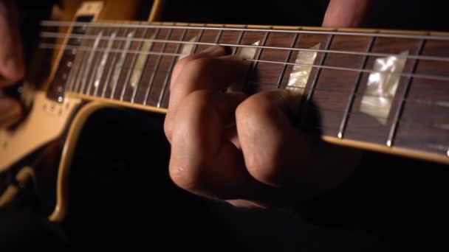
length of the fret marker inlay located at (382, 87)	1.0in
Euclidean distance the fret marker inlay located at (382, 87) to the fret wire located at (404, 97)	0.4in
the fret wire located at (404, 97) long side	1.7in
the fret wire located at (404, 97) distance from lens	8.2in
